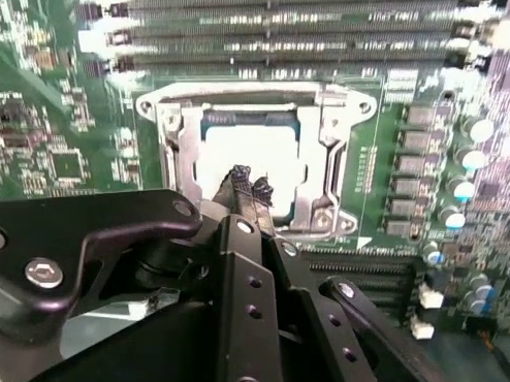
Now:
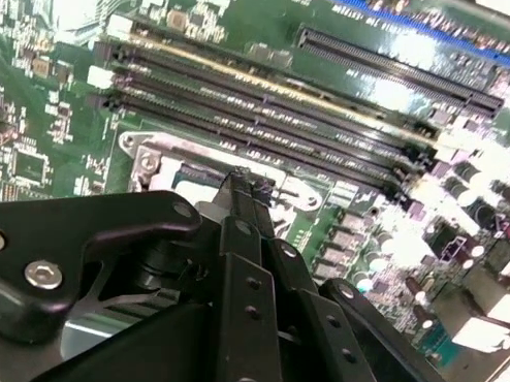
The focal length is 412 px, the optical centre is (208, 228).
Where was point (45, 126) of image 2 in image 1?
[68, 119]
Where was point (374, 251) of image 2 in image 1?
[464, 146]
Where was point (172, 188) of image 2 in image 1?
[203, 140]
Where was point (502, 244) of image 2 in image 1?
out of view
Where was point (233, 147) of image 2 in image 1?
[254, 73]
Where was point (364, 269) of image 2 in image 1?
[460, 173]
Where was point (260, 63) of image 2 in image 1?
out of view
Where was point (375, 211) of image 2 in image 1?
[449, 94]
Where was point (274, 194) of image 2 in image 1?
[315, 111]
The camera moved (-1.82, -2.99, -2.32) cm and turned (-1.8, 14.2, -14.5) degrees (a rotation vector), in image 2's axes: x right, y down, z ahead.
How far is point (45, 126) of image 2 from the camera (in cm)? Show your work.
Match in image 1: (68, 119)
Lens distortion: small
Corrected for the turn = (68, 119) rotated by (1.8, -14.2, 14.5) degrees = (-20, 42)
Disparity in y = 42 - 126 = -84 px
Pixels from centre = 42 - 228 = -186 px
Depth = (focal length * move down - pixels from centre * move ahead) / disparity = (412 * (-2.99) - (-186) * (-2.32)) / (-84) = (-1231.88 - 431.52) / (-84) = -1663.4 / (-84) = 19.8 cm
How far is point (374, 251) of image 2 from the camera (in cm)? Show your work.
Match in image 1: (464, 146)
Lens distortion: small
Corrected for the turn = (464, 146) rotated by (1.8, -14.2, 14.5) degrees = (353, 190)
Disparity in y = 190 - 251 = -61 px
Pixels from centre = 190 - 228 = -38 px
Depth = (focal length * move down - pixels from centre * move ahead) / disparity = (412 * (-2.99) - (-38) * (-2.32)) / (-61) = (-1231.88 - 88.16) / (-61) = -1320.04 / (-61) = 21.6 cm
